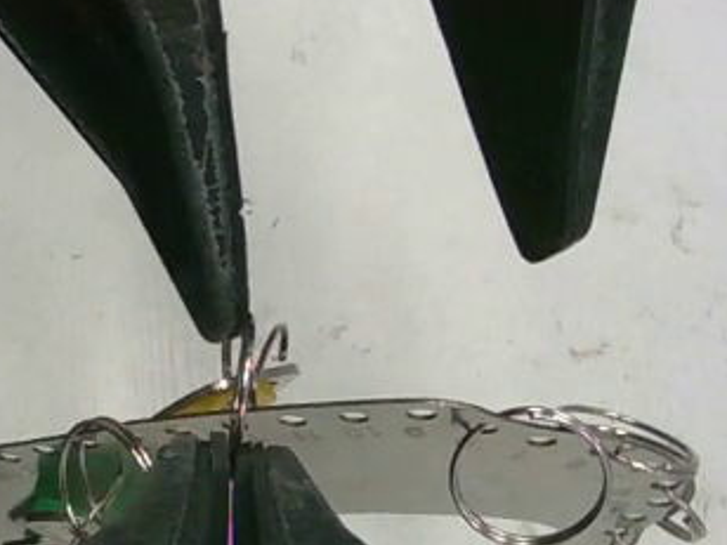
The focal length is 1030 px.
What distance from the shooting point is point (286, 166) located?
0.434 metres

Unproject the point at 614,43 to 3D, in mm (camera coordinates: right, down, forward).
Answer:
(35, -32, 154)

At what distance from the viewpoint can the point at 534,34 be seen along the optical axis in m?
0.160

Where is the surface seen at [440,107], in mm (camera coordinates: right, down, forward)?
(33, -74, 477)

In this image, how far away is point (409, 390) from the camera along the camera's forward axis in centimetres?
40.8

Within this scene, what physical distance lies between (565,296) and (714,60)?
7.01 inches

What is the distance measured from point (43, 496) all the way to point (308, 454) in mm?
52

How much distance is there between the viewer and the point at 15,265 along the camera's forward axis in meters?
0.372

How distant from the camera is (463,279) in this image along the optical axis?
44.0 centimetres

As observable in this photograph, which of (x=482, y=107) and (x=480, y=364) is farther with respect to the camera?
(x=480, y=364)

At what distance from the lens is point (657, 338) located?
461mm

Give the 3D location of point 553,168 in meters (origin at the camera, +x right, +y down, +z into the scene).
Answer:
(0.028, -0.016, 0.162)

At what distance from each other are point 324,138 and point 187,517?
349 millimetres

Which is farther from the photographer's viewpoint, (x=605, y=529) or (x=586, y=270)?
(x=586, y=270)

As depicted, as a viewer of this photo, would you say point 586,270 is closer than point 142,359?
No

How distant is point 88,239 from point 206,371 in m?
0.069

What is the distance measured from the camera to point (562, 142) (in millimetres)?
160

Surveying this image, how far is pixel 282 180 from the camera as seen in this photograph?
430 millimetres

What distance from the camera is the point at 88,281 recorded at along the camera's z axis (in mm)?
380

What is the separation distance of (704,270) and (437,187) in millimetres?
132

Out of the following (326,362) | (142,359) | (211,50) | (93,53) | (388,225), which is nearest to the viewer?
(211,50)

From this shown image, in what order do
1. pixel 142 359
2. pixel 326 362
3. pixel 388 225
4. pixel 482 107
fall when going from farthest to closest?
pixel 388 225 → pixel 326 362 → pixel 142 359 → pixel 482 107
